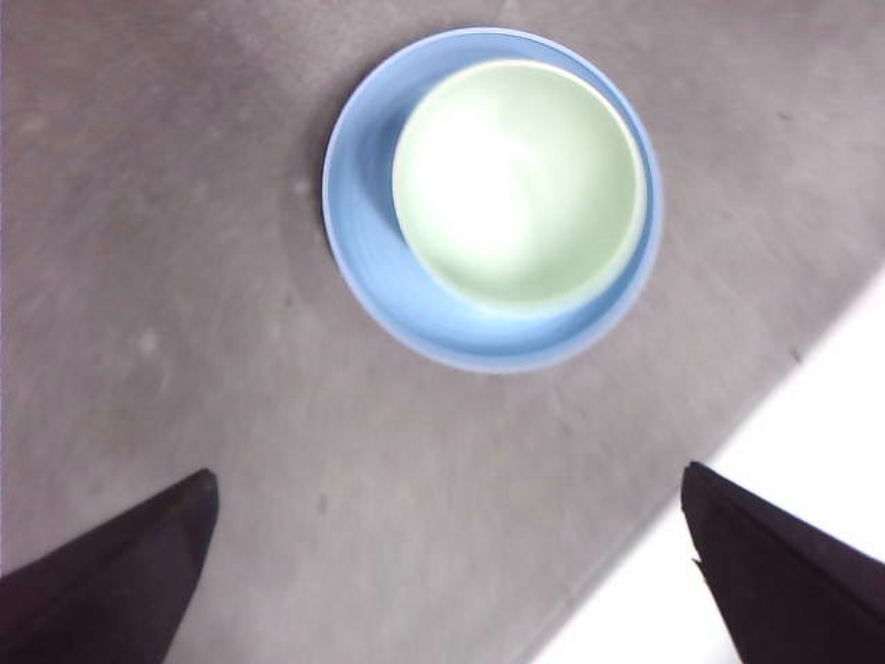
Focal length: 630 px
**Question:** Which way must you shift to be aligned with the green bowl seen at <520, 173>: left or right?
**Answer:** right

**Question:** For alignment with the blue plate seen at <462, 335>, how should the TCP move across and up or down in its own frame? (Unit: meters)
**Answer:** right: 0.005, down: 0.062

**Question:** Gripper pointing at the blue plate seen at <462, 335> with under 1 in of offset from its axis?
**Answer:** No

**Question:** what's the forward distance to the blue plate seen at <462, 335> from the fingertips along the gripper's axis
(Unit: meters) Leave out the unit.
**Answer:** 0.247

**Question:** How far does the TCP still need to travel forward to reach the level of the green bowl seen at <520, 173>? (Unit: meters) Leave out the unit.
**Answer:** 0.299

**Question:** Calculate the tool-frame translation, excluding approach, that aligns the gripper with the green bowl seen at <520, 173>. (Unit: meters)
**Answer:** right: 0.041, up: 0.027

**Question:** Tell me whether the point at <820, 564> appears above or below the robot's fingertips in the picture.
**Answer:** Below

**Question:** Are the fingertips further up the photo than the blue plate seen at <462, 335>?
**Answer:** No

